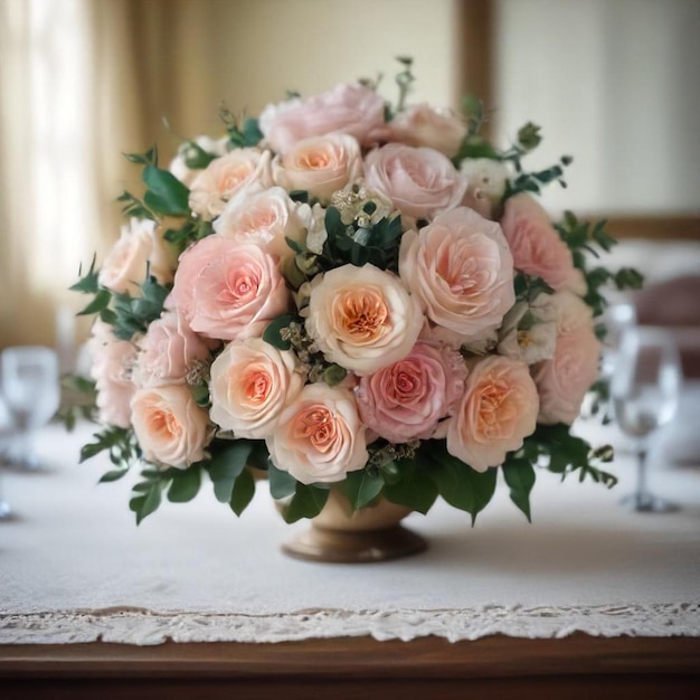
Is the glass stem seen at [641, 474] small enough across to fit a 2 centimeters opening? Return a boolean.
True
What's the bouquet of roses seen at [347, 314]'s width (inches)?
I'd say 15.8 inches.
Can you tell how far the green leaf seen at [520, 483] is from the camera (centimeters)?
The depth is 116.2 centimeters.
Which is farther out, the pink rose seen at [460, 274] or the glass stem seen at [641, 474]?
Farther: the glass stem
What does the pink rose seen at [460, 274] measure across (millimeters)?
roughly 92 millimeters
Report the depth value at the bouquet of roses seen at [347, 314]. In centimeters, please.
It's 106.1 centimeters away.
